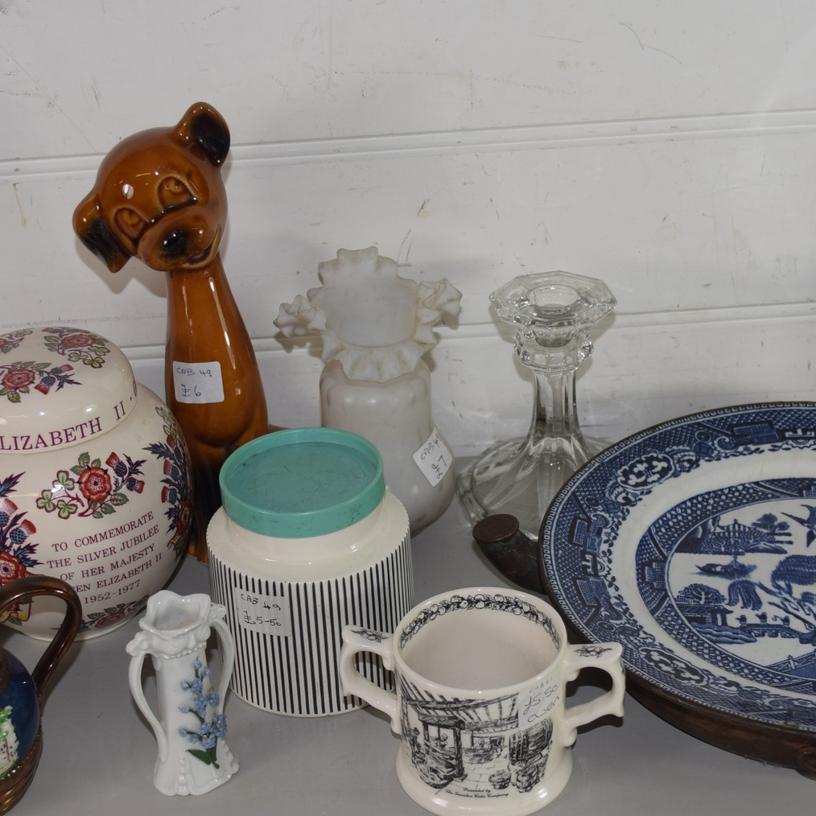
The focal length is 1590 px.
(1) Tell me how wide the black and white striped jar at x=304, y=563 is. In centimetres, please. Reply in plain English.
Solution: Width-wise, the black and white striped jar at x=304, y=563 comes in at 9.2 cm.
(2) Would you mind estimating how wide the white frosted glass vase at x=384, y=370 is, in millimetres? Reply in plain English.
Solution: The physical width of the white frosted glass vase at x=384, y=370 comes out to 77 mm.
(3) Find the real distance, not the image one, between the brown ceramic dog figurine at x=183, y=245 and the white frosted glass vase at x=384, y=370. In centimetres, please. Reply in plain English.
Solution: The segment joining the brown ceramic dog figurine at x=183, y=245 and the white frosted glass vase at x=384, y=370 has a length of 11.7 cm.
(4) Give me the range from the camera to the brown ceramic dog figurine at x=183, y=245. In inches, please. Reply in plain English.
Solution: The depth of the brown ceramic dog figurine at x=183, y=245 is 28.7 in.
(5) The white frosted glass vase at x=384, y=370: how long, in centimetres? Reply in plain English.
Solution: The estimated length of the white frosted glass vase at x=384, y=370 is 14.2 cm.
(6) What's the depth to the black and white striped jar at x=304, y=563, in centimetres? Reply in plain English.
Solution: Measured from the camera, the black and white striped jar at x=304, y=563 is 69.4 cm away.
